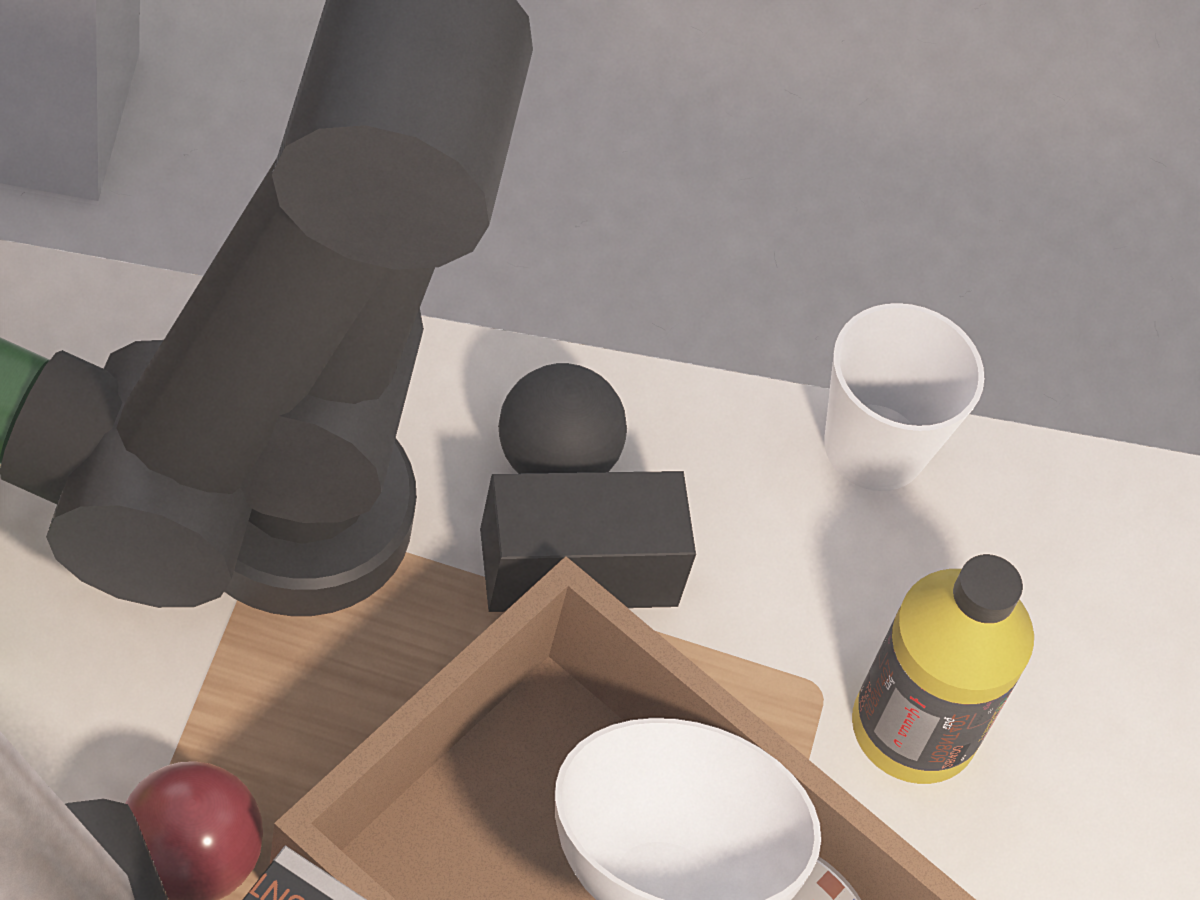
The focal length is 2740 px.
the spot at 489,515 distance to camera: 138 centimetres
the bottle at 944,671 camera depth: 129 centimetres
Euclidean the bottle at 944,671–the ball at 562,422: 24 centimetres
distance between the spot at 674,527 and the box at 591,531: 4 centimetres
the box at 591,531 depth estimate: 136 centimetres
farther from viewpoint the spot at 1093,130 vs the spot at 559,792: The spot at 1093,130
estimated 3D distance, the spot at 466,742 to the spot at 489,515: 12 centimetres
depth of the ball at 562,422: 139 centimetres
